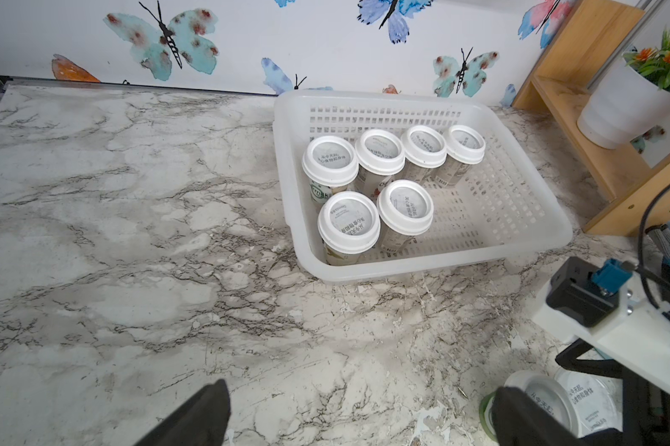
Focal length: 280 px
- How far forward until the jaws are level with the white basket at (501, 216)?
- Estimated 0.320 meters.
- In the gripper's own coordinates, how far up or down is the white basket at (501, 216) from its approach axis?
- Move the gripper 0.072 meters down.
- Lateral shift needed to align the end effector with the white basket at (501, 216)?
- Roughly 0.206 meters to the right.
